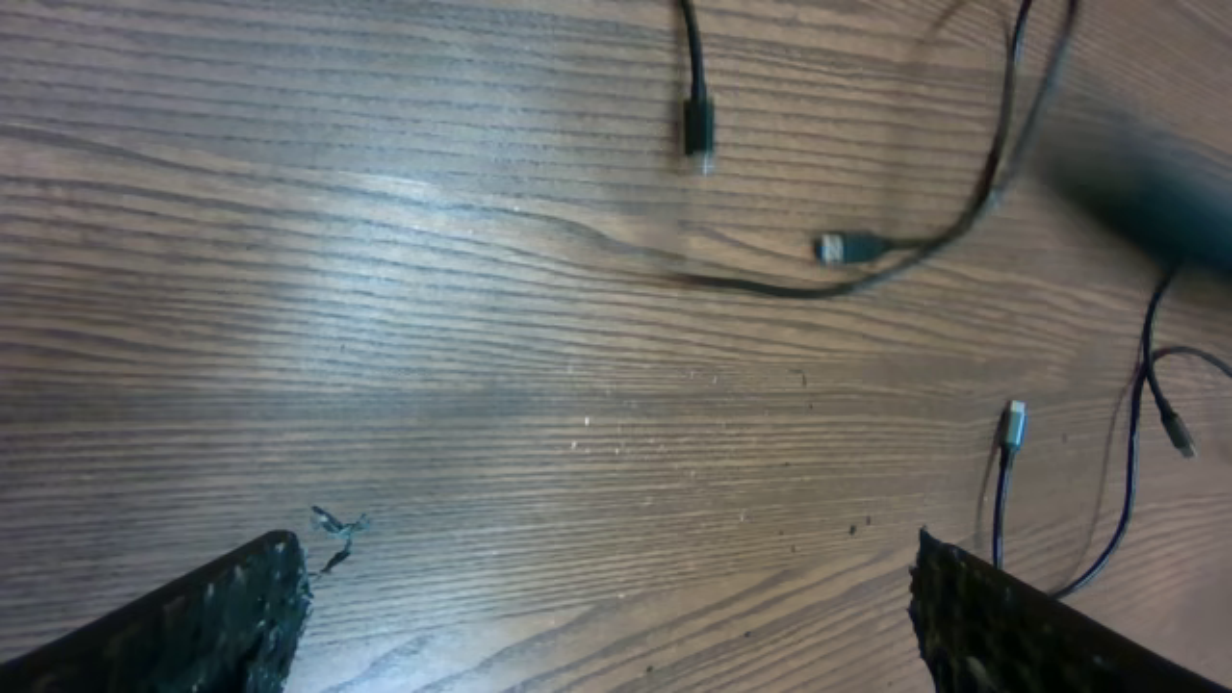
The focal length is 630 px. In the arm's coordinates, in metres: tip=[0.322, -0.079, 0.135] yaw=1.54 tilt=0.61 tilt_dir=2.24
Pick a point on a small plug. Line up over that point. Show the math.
Small plug: pixel (699, 106)
Where the gripper would land: (423, 411)
Gap right in the image ≈ 0.114 m
Gap up in the image ≈ 0.122 m
Image right, in the arm's axes = (cos(yaw), sin(yaw)) = (cos(1.54), sin(1.54)) = (0.031, 1.000)
Image up, in the arm's axes = (-sin(yaw), cos(yaw)) = (-1.000, 0.031)
Move = gap right · image right + gap up · image up = 0.114 · (0.031, 1.000) + 0.122 · (-1.000, 0.031) = (-0.118, 0.118) m
Goal = tip + move = (0.322, -0.079) + (-0.118, 0.118) = (0.204, 0.039) m
Distance to move = √((-0.118)² + 0.118²) = 0.167 m
Lined up before the move (within 0.02 m)? 0.167 ≥ 0.02, so no
